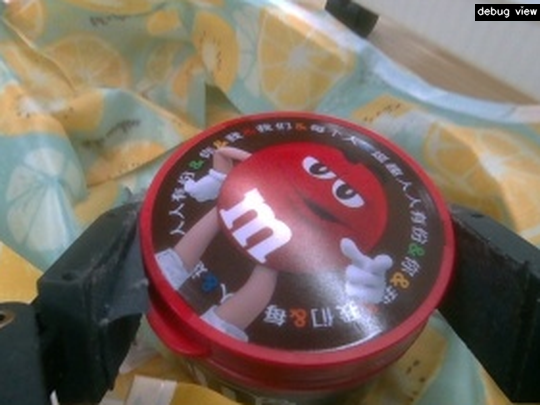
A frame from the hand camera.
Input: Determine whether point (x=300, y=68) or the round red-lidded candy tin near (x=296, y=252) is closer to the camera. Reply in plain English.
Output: The round red-lidded candy tin near (x=296, y=252) is closer.
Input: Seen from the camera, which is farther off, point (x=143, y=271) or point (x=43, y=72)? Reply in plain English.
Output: Farther: point (x=43, y=72)
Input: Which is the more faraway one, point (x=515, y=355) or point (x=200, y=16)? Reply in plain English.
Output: That's point (x=200, y=16).
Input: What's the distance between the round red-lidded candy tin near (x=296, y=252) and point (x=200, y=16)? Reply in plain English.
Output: Straight line: 7.1 in.
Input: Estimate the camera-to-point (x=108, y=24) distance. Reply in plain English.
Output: Depth: 9.2 in.
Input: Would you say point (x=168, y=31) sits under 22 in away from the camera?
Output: Yes
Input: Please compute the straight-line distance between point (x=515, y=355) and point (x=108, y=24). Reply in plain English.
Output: The distance is about 9.7 in.
